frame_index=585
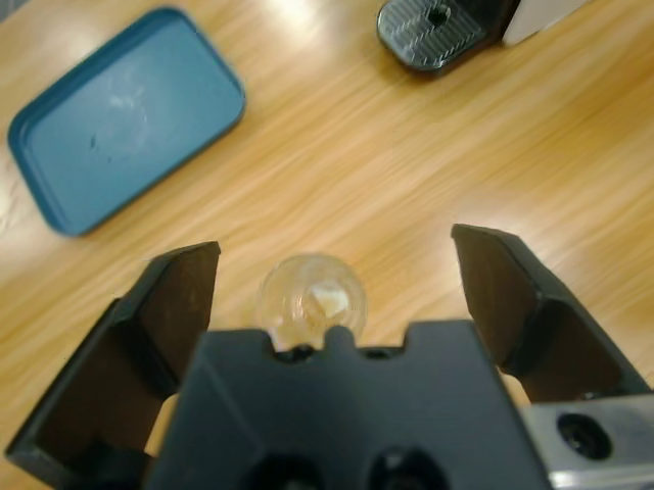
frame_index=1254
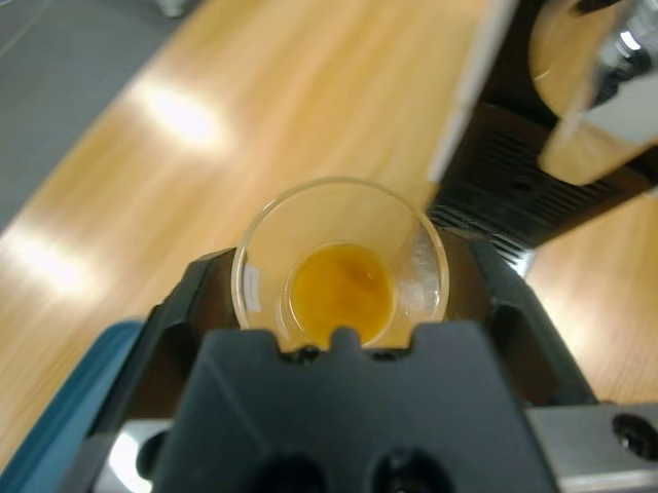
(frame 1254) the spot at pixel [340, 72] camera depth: 30 centimetres
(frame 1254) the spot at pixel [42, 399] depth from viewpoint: 24 centimetres
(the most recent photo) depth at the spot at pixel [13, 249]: 27 centimetres
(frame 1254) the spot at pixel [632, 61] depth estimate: 8 centimetres
